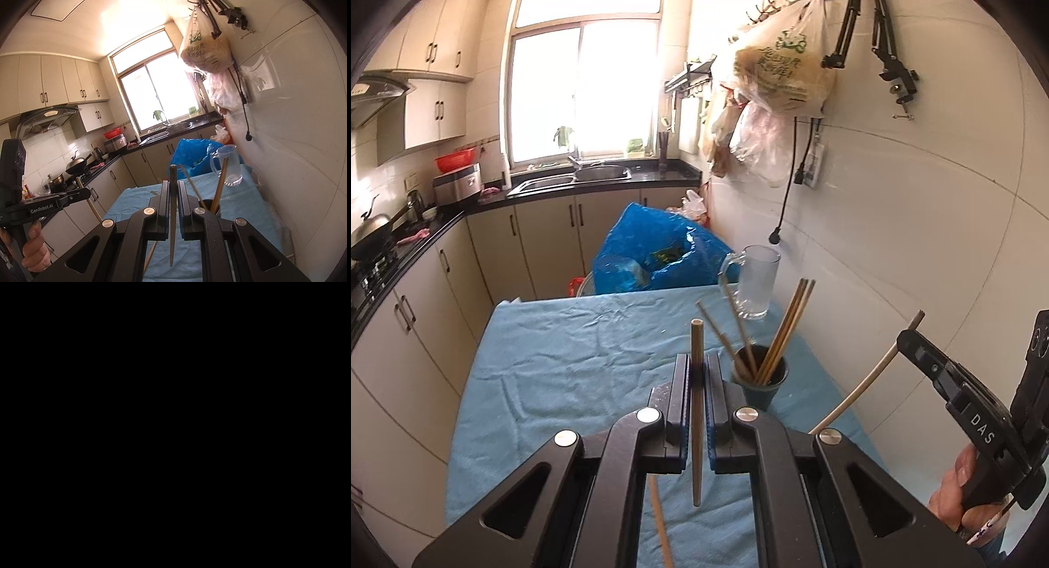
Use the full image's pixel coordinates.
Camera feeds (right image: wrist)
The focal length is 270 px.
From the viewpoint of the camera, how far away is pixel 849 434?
356 millimetres

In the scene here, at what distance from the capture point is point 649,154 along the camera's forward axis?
177.4 cm

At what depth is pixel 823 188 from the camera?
563 millimetres

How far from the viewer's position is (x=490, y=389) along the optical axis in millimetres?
357

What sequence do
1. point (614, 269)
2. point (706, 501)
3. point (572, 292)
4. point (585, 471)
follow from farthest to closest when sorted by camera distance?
1. point (572, 292)
2. point (614, 269)
3. point (706, 501)
4. point (585, 471)

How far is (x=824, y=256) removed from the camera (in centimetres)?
60.5

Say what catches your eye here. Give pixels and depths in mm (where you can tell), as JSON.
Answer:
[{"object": "pale chopstick", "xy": [861, 389]}, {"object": "dark cup", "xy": [760, 391], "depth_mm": 337}]

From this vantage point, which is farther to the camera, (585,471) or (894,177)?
(894,177)

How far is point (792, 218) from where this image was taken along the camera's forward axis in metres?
0.708

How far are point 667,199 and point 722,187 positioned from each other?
16.28 inches

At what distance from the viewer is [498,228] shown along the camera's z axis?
1205mm

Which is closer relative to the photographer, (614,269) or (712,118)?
(614,269)

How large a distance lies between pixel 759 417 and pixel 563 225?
5.053ft

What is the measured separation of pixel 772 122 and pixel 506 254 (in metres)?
1.539

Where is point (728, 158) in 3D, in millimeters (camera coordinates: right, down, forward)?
(125, -555, 1012)

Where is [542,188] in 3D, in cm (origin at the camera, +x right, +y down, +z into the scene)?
(-88.3, -59.8, 126.7)

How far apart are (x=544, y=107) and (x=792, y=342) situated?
212.7cm

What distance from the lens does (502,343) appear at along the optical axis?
1.477 feet
